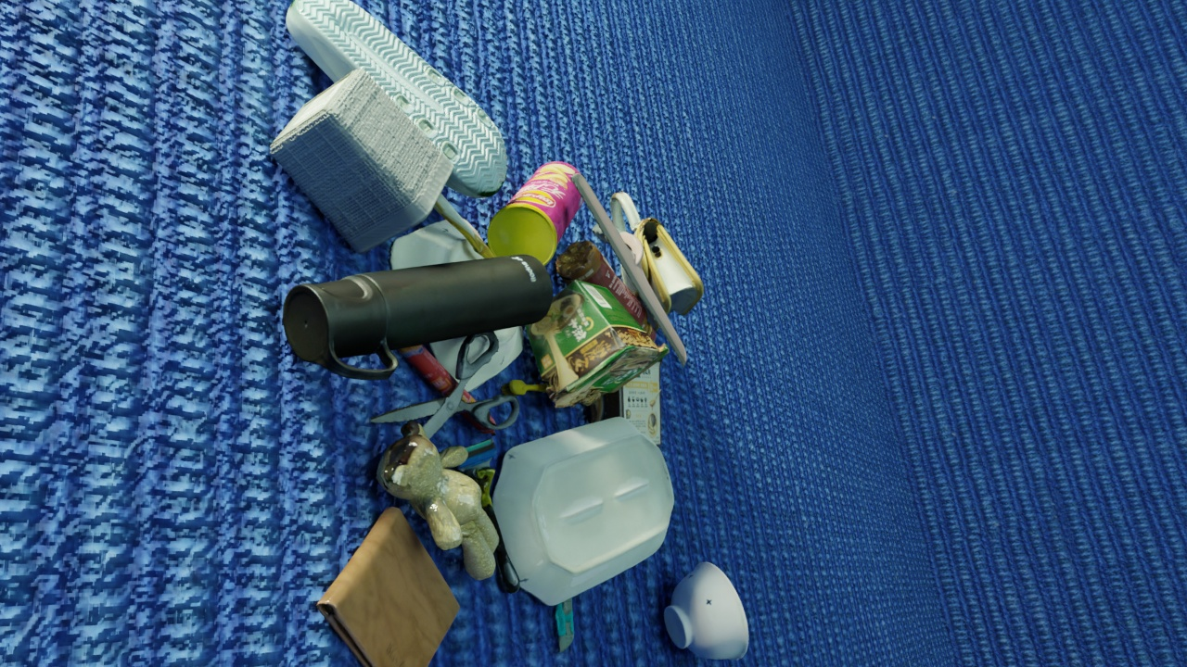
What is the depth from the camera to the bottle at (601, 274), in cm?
108.1
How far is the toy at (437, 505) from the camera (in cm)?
70.4
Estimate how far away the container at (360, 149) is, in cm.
71.6
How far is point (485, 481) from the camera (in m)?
0.77
